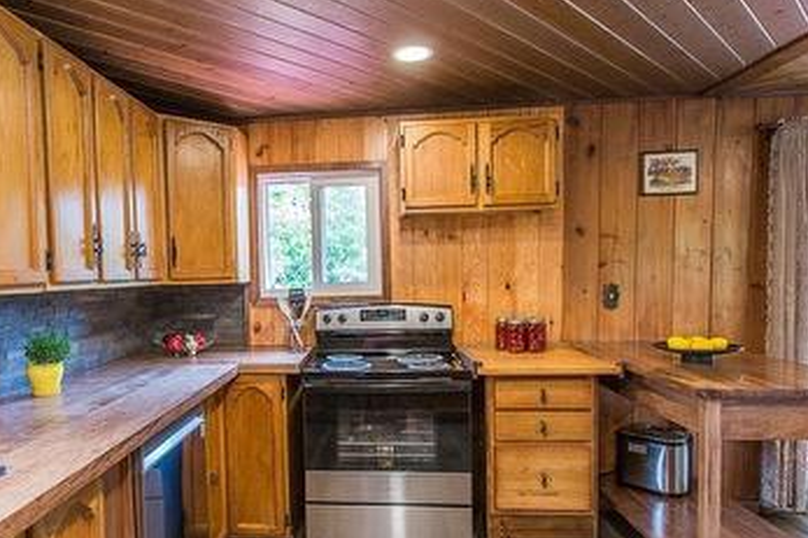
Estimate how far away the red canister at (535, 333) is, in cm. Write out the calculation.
Edges: (537, 319), (536, 353)
Physical size ≈ 16.7 cm
Size in the image = √((537 - 536)² + (353 - 319)²) = 34 px
Focal length ≈ 600 px
Depth = focal length · physical size / size in the image = 600 · 16.7 / 34 = 294.7 cm
